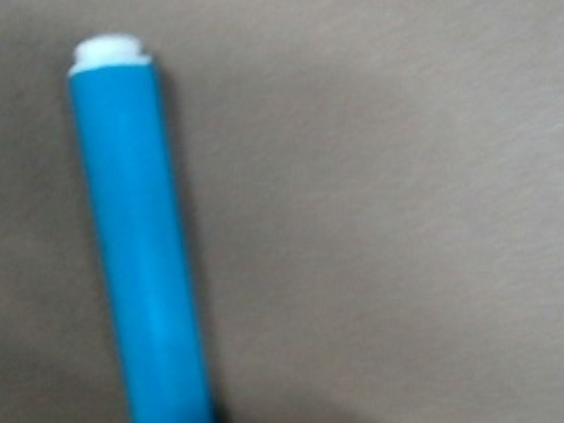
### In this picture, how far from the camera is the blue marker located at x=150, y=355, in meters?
0.147m.

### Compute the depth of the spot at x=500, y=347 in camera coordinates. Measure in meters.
0.155m.

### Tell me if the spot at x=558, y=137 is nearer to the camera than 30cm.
Yep.

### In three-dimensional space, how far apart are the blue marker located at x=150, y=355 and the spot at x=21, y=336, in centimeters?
3.2cm.

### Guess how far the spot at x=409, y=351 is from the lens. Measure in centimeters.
15.7cm.

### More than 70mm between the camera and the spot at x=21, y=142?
Yep.

